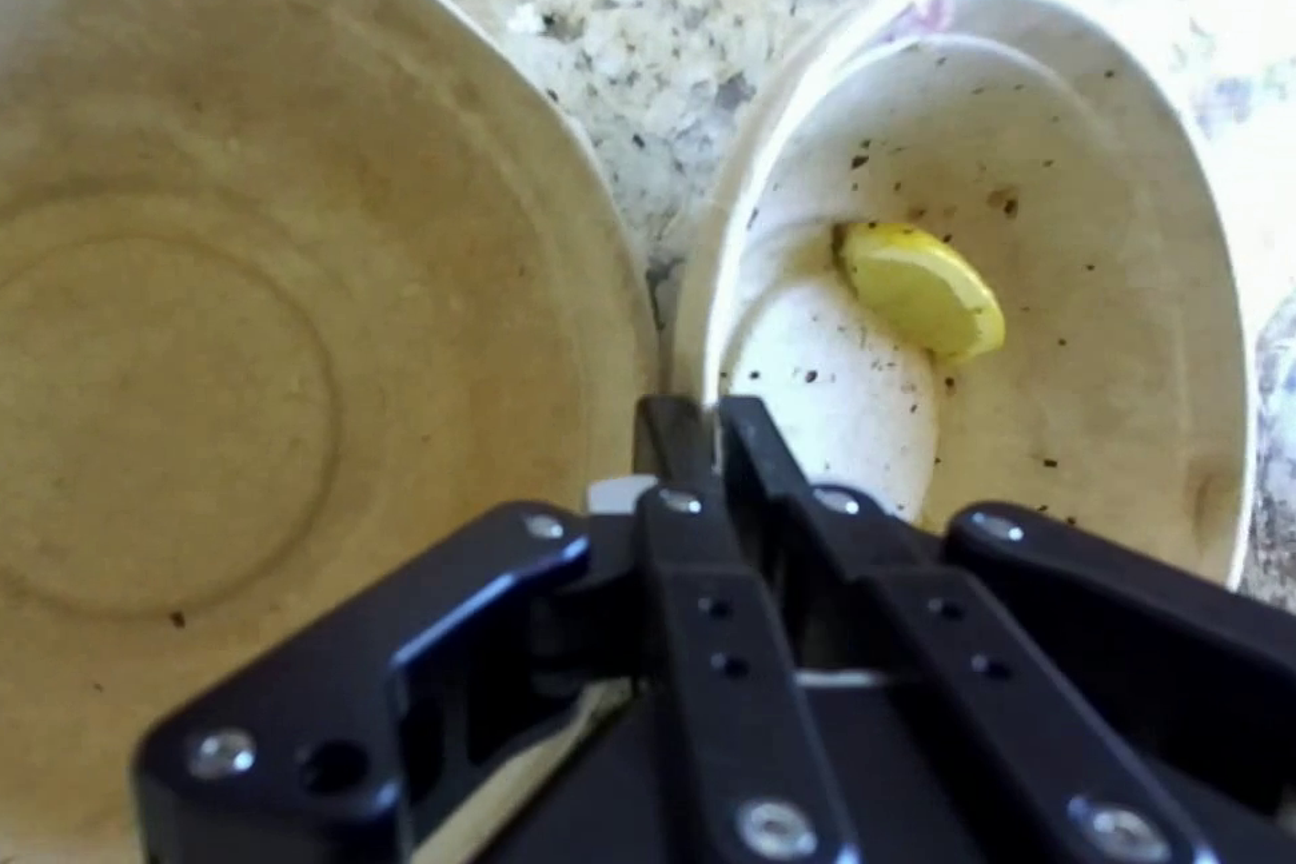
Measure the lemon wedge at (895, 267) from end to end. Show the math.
Real size ~ 5.5 cm
Endpoints: (843, 224), (993, 349)
Size in pixels = sqrt((993 - 843)**2 + (349 - 224)**2) = 195 px
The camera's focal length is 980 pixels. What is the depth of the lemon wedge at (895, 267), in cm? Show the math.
Depth = focal length * real size / size in pixels = 980 * 5.5 / 195 = 27.6 cm
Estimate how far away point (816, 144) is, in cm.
22.8
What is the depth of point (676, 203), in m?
0.269
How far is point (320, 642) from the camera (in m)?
0.098
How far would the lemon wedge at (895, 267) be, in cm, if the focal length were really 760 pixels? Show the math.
Depth = focal length * real size / size in pixels = 760 * 5.5 / 195 = 21.4 cm
